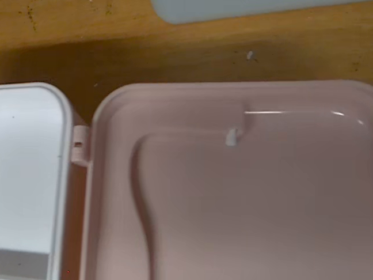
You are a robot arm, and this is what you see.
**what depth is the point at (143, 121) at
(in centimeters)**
22.8 centimeters

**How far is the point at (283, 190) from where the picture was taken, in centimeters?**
23.2 centimeters

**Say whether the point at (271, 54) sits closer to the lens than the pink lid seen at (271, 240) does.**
no

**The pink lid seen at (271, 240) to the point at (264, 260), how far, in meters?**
0.010 meters

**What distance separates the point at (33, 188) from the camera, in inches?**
9.0 inches

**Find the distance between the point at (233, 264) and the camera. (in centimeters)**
22.2 centimeters

